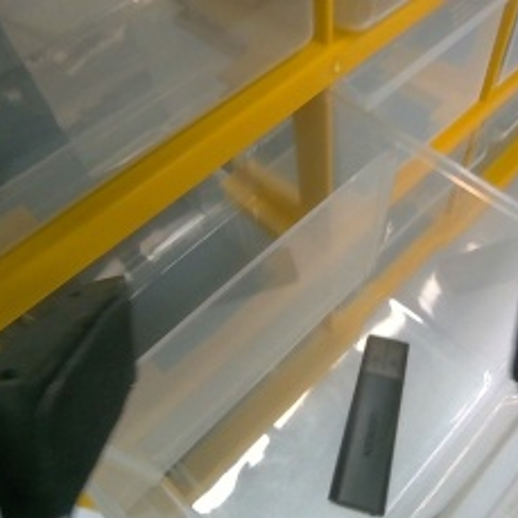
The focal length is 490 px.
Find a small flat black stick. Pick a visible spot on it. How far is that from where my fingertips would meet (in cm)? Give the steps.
Where the fingertips would meet: pixel (320, 299), depth ~ 11.2 cm
Small flat black stick: pixel (369, 424), depth ~ 16.3 cm
Forward = object depth - fingertip depth = 16.3 - 11.2 = 5.1 cm
Right of the fingertips ~ 2.1 cm
Down from the fingertips ~ 4.5 cm
Distance = sqrt(forward**2 + right**2 + down**2) = sqrt(5.1**2 + 2.1**2 + 4.5**2) = 7.1 cm
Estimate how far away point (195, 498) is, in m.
0.272
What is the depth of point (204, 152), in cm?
12.4
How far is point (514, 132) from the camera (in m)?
0.360
